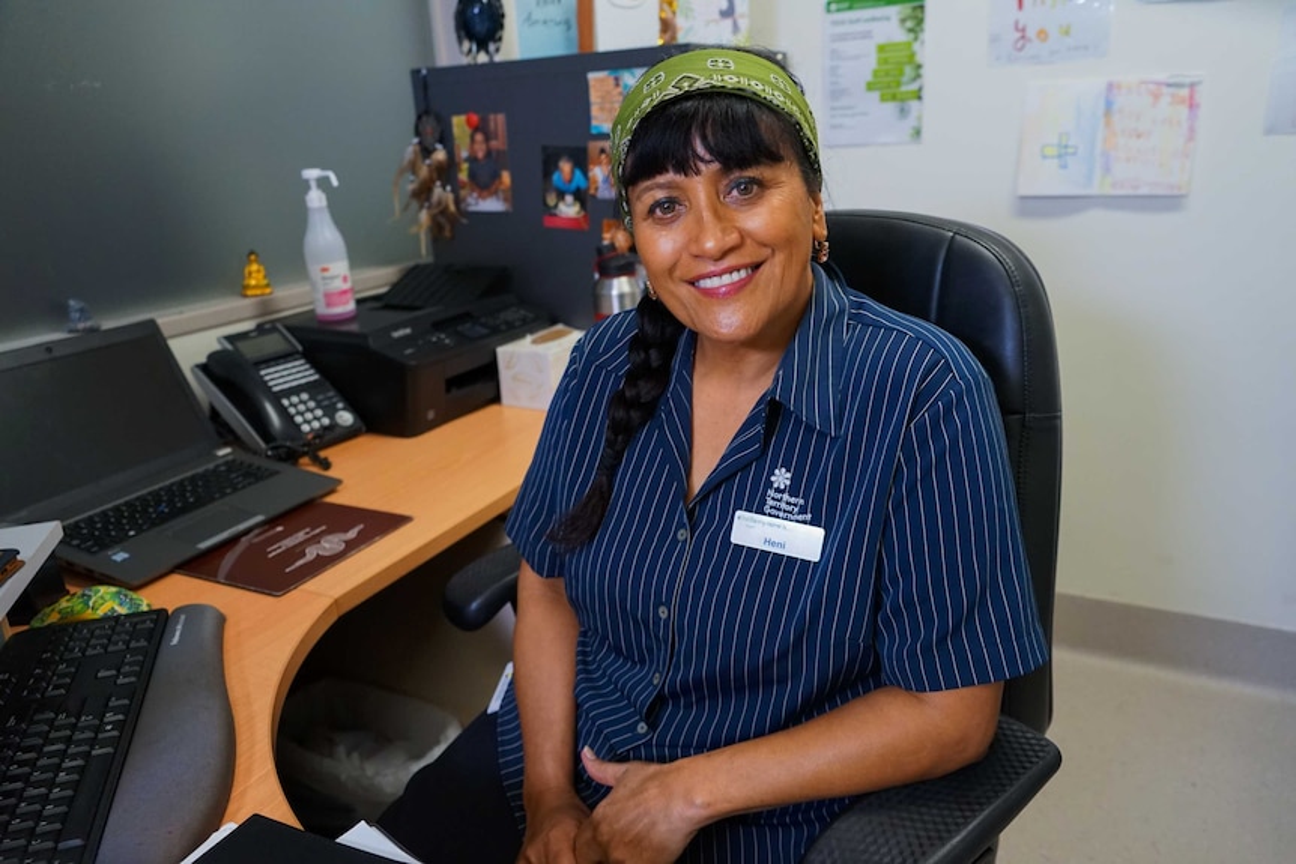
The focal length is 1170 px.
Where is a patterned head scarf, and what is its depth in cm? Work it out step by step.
Pixel: (711, 80)
Opposite edges: (617, 113), (796, 84)
Span in the image = sqrt((796 - 617)^2 + (113 - 84)^2) = 181 px
Physical span: about 16.0 cm
Depth = focal length * physical span / span in the image = 1170 * 16.0 / 181 = 103.4 cm
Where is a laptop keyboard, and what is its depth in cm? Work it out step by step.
Pixel: (163, 504)
Opposite edges: (65, 541), (269, 468)
Span in the image = sqrt((269 - 65)^2 + (541 - 468)^2) = 217 px
Physical span: about 25.1 cm
Depth = focal length * physical span / span in the image = 1170 * 25.1 / 217 = 135.3 cm
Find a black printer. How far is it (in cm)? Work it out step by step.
Pixel: (420, 346)
Opposite edges: (324, 376), (537, 307)
Span in the image = sqrt((537 - 324)^2 + (376 - 307)^2) = 224 px
Physical span: about 31.7 cm
Depth = focal length * physical span / span in the image = 1170 * 31.7 / 224 = 165.6 cm
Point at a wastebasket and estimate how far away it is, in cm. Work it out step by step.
Pixel: (354, 750)
Opposite edges: (281, 783), (441, 709)
Span in the image = sqrt((441 - 281)^2 + (783 - 709)^2) = 176 px
Physical span: about 24.3 cm
Depth = focal length * physical span / span in the image = 1170 * 24.3 / 176 = 161.5 cm
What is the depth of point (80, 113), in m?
1.524
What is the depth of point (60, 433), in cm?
135.1
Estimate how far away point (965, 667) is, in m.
0.976
